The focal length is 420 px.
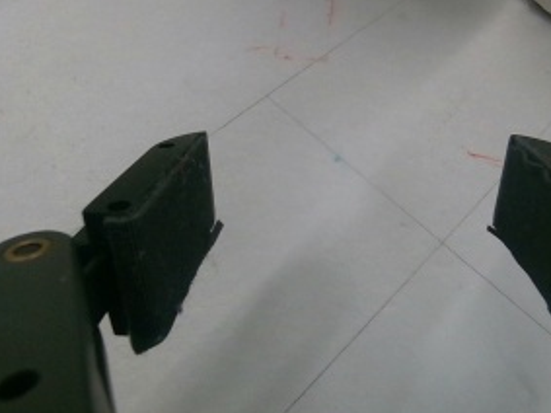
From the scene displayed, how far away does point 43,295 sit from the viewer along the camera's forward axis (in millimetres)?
68

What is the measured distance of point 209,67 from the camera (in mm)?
190

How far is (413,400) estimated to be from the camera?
0.121 m

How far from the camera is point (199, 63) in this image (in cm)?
19.1

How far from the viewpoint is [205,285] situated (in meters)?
0.144

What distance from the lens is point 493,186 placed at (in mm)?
152

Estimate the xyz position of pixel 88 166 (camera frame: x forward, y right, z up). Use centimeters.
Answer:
(16.9, -7.0, 1.5)

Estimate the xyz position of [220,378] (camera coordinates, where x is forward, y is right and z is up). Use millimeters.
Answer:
(129, -16, -51)

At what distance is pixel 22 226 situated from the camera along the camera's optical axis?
0.159 meters

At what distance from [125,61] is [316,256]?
0.407 feet

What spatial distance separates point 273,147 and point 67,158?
0.258ft

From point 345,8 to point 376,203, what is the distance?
10.8 centimetres

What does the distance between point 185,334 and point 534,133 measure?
153 mm

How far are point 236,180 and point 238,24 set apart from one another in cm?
8.6

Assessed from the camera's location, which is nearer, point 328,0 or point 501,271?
point 501,271

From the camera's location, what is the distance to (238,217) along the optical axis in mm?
155

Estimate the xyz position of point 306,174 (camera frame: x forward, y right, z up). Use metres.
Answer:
(0.160, 0.012, 0.012)

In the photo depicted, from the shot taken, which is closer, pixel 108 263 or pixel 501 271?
pixel 108 263

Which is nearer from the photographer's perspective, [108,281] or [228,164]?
[108,281]

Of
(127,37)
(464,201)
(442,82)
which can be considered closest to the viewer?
(464,201)

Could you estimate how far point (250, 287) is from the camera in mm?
142

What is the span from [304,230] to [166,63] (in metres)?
0.102

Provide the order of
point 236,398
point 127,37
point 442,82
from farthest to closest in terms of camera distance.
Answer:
point 127,37
point 442,82
point 236,398
